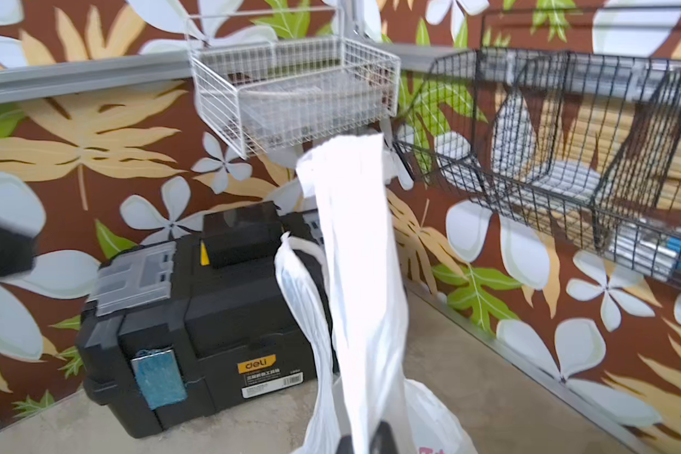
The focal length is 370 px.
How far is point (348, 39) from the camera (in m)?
0.622
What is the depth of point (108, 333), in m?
0.412
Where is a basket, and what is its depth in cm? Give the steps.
Location: (313, 99)
Edge pixels: (195, 105), (398, 85)
Apparent span = √((398 - 195)² + (105 - 85)²) = 204 px
True span ≈ 29.8 cm
Depth = focal length · true span / apparent span = 370 · 29.8 / 204 = 54.0 cm
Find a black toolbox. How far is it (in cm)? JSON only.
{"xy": [192, 341], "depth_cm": 44.5}
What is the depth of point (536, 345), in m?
0.574
